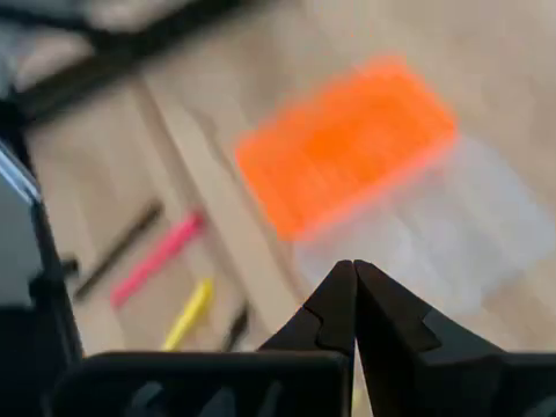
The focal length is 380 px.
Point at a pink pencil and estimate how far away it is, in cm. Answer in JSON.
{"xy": [183, 232], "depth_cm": 41.0}
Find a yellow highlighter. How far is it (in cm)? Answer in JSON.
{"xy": [199, 300], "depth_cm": 37.5}
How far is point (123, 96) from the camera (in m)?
0.503
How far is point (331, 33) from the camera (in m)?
0.488
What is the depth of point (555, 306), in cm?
33.3
